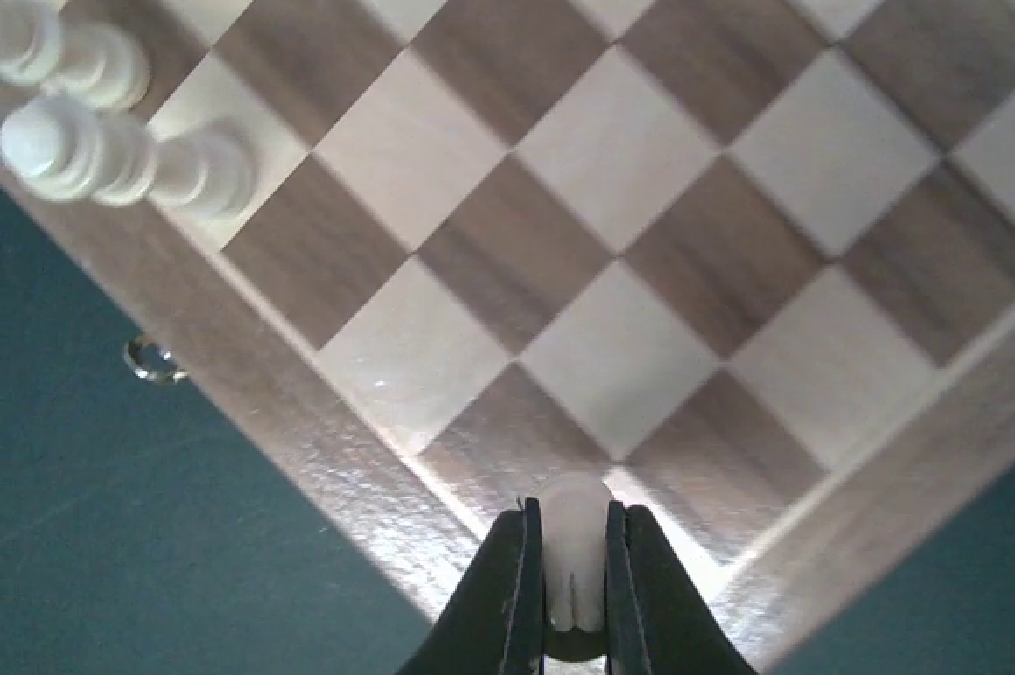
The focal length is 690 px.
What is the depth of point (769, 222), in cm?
13.6
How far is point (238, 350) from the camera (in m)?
0.148
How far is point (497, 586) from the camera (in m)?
0.069
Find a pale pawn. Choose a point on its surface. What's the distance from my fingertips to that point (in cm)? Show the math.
Where the fingertips would meet: pixel (572, 546), depth ≈ 9.6 cm
Pale pawn: pixel (67, 153), depth ≈ 10.0 cm
Forward = object depth − fingertip depth = 10.0 − 9.6 = 0.4 cm
Right of the fingertips ≈ -7.5 cm
Down from the fingertips ≈ -5.6 cm
Total distance = √(forward² + right² + down²) = √(0.4² + (-7.5)² + (-5.6)²) = 9.4 cm
